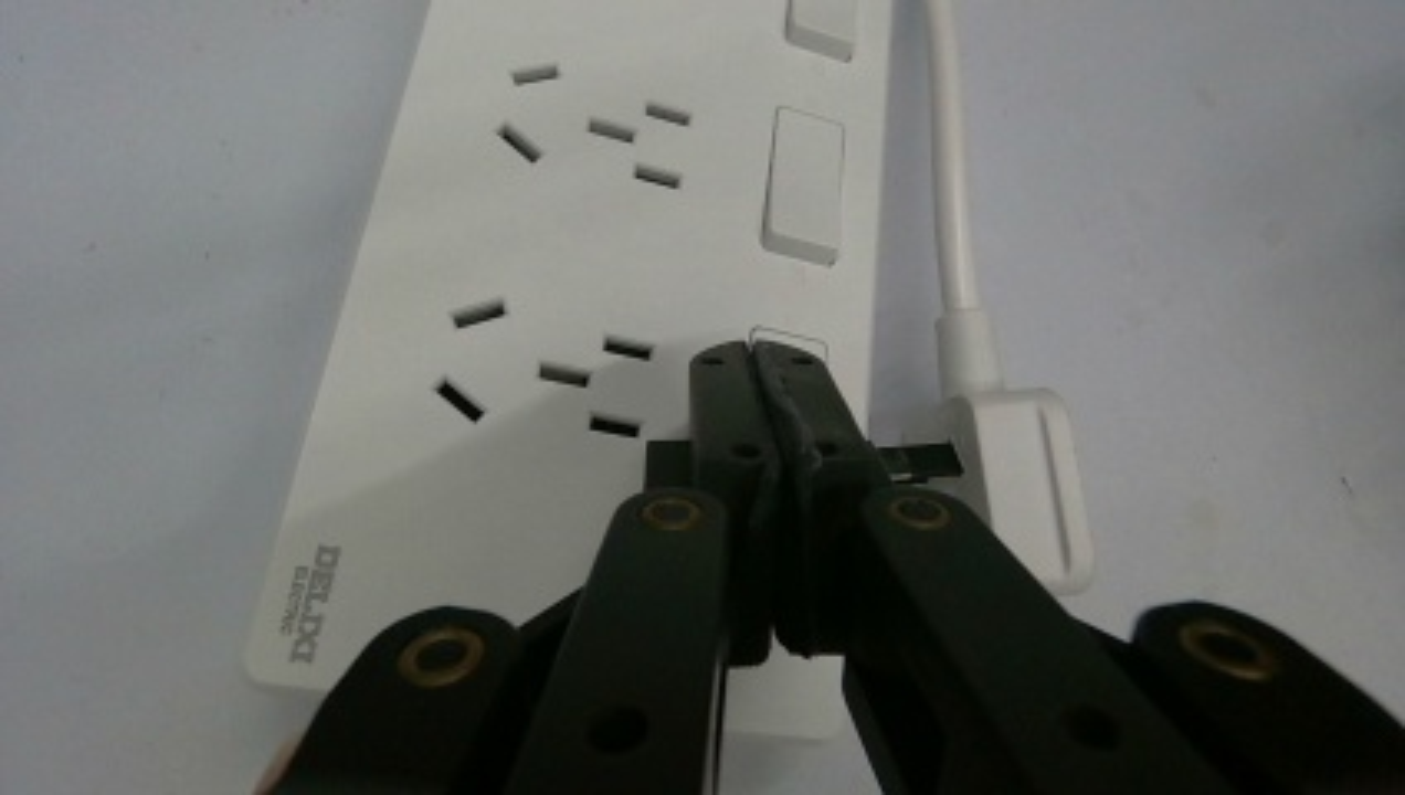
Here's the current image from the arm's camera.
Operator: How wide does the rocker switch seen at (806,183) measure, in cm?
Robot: 1.3
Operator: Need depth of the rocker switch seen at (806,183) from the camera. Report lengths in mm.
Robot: 128
